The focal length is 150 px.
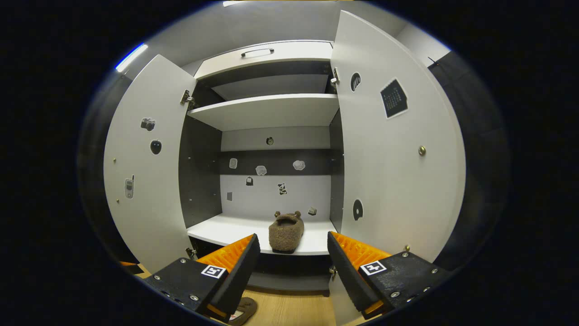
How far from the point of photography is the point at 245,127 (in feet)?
1.81

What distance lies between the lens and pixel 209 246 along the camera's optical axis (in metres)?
0.44

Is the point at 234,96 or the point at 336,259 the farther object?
the point at 234,96

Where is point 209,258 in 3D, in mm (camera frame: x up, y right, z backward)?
(-85, -66, -81)

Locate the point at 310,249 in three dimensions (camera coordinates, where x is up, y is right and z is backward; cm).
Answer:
(-24.2, 5.2, -31.3)

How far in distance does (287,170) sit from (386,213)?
1.499 ft

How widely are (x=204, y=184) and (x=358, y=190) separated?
51.5 centimetres

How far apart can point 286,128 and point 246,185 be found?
31.0 cm

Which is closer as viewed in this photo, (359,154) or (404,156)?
(404,156)

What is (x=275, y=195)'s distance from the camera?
0.57 meters

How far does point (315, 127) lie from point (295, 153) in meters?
0.14

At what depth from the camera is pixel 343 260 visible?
87 millimetres

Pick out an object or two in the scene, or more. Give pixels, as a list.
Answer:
- handle [256, 52]

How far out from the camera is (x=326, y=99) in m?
0.33

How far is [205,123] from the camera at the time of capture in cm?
45.4

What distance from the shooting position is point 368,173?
0.592ft

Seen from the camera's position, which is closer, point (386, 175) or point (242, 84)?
point (386, 175)

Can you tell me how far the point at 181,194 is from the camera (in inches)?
13.80
